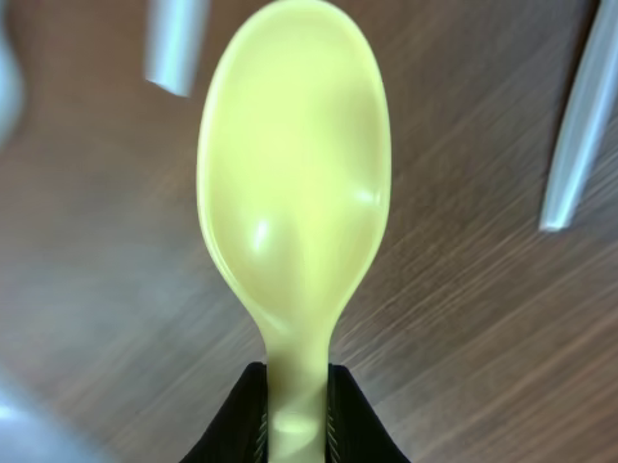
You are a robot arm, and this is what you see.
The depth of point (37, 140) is 0.157 m.
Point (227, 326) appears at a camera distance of 0.172 m.
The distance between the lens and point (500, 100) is 0.145 m.
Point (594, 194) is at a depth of 0.151 m.
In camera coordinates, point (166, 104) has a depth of 0.151 m.
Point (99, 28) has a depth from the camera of 0.146 m.
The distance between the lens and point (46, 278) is 0.172 m.
